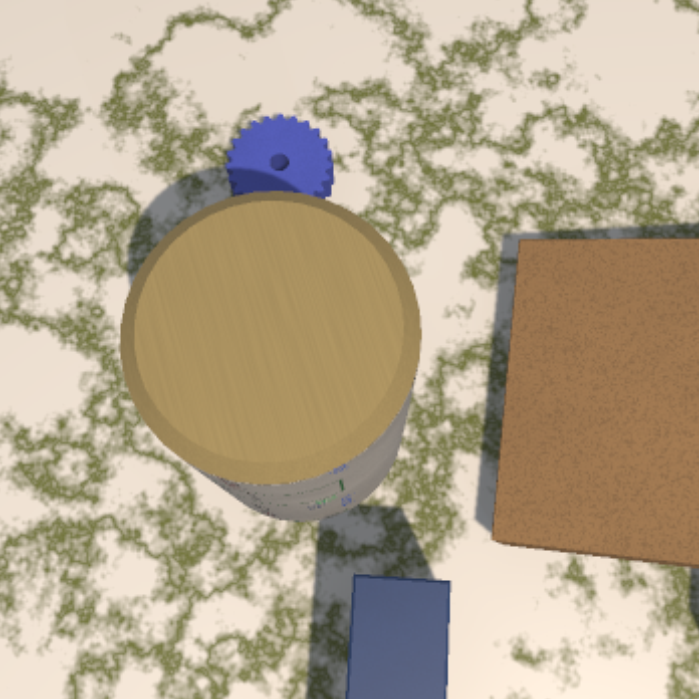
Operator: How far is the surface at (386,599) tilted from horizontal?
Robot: 0 degrees
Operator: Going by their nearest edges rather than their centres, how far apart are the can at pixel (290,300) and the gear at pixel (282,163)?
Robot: 3.6 cm
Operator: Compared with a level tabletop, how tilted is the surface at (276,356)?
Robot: 0 degrees
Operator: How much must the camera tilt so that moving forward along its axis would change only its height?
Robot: 14 degrees
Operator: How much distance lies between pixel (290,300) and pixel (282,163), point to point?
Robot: 14.4 cm
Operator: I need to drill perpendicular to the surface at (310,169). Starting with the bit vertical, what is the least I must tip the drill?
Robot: 0 degrees
